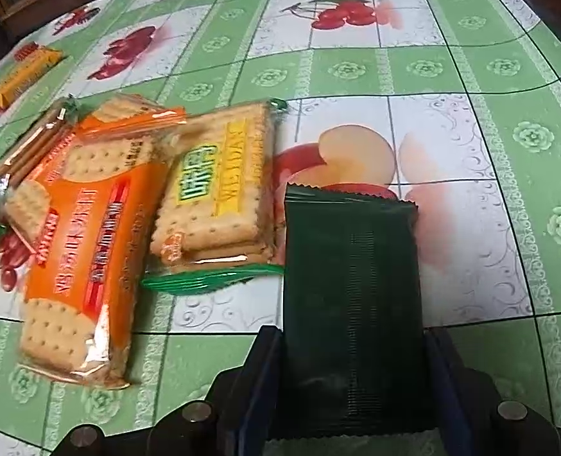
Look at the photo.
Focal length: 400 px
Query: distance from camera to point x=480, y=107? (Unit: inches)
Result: 7.4 in
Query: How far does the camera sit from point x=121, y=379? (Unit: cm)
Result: 13.6 cm
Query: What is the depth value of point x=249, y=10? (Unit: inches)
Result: 12.5 in
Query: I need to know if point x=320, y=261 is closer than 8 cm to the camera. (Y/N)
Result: N
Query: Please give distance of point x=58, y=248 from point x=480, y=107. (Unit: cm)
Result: 21.9 cm
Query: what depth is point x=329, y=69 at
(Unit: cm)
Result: 23.2 cm
